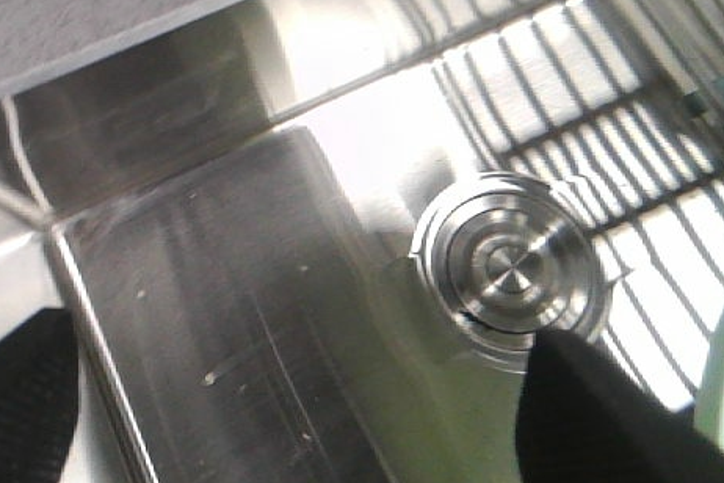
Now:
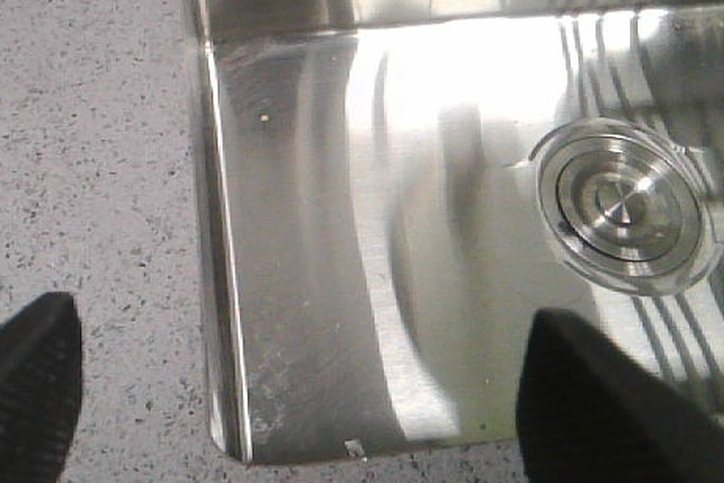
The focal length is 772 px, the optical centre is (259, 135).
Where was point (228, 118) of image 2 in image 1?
[105, 312]
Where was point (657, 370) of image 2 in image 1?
hidden
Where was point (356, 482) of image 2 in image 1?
out of view
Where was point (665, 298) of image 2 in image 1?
hidden
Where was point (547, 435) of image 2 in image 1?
on the gripper
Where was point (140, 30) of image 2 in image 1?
out of view
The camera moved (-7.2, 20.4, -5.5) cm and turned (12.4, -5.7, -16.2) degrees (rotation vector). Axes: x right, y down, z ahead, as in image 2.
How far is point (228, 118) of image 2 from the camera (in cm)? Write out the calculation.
Match in image 1: (105, 312)
Lens distortion: small
Without the rotation = (105, 312) rotated by (-12.4, 5.7, 16.2) degrees = (105, 449)
Shift in y = 449 - 118 = 331 px
Pixels from centre = 449 - 135 = 314 px
Depth = (focal length · move down - pixels from centre · move ahead) / shift = (772 · 20.4 - 314 · (-5.5)) / 331 = (15748.8 - (-1727)) / 331 = 17475.8 / 331 = 52.8 cm
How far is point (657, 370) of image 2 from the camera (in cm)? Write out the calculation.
Match in image 1: hidden, so can't triangulate
Estimated depth ≈ 48.5 cm
